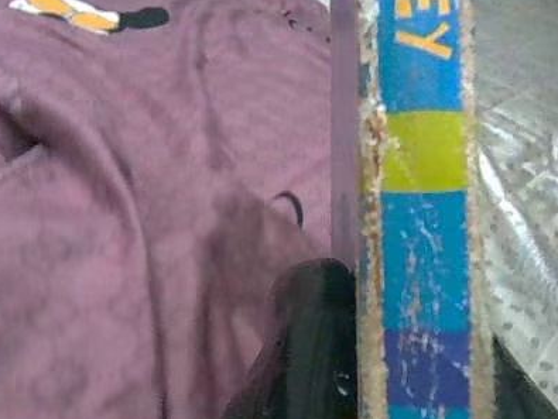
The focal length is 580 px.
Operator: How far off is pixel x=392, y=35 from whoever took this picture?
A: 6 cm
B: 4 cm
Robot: A
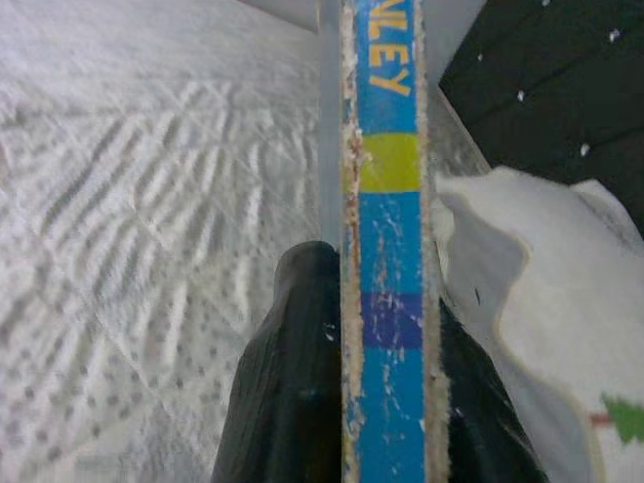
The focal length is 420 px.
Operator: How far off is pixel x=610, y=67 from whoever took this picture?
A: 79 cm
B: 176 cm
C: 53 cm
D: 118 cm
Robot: A
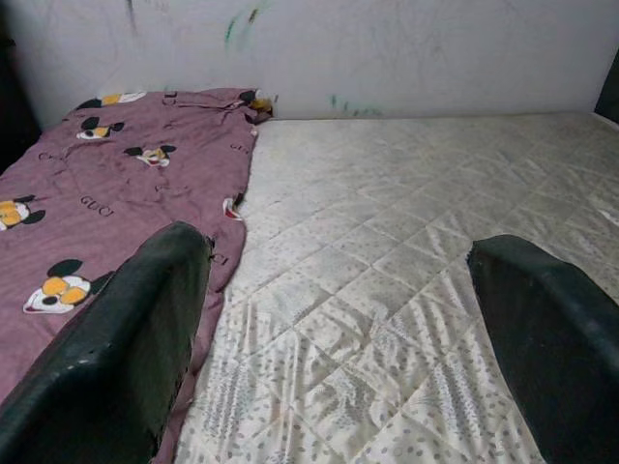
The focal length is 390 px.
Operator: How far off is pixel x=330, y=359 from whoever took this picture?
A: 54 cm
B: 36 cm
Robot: A
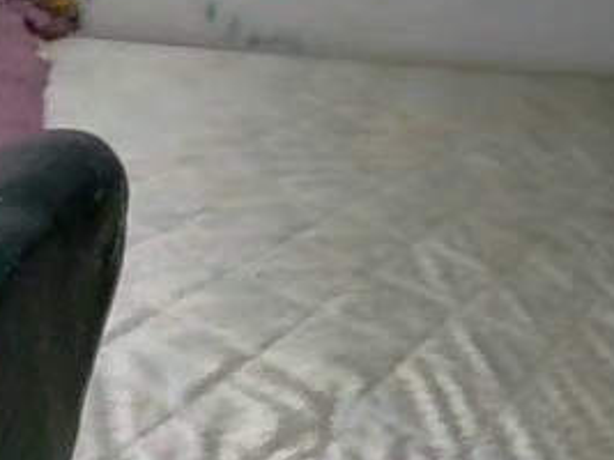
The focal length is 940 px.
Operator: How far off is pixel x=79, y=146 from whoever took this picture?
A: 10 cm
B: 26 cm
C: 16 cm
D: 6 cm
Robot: A
